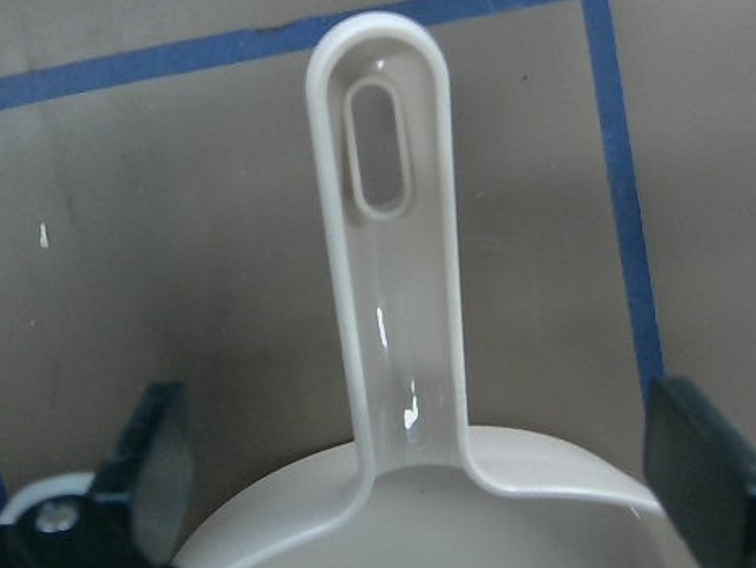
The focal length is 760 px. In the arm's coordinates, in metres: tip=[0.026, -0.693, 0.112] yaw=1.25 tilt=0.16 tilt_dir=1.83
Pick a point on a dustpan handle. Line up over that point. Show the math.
Dustpan handle: at (384, 236)
Where the gripper would land: (388, 332)
Gap right in the picture ≈ -0.002 m
Gap up in the picture ≈ 0.026 m
Picture right, in the arm's axes = (cos(yaw), sin(yaw)) = (cos(1.25), sin(1.25)) = (0.315, 0.949)
Picture up, in the arm's axes = (-sin(yaw), cos(yaw)) = (-0.949, 0.315)
Move = gap right · picture right + gap up · picture up = -0.002 · (0.315, 0.949) + 0.026 · (-0.949, 0.315) = (-0.025, 0.006) m
Goal = tip + move = (0.026, -0.693) + (-0.025, 0.006) = (0.001, -0.687) m
Distance to move = √((-0.025)² + 0.006²) = 0.026 m
Lined up before the move (within 0.02 m)? 0.026 ≥ 0.02, so no
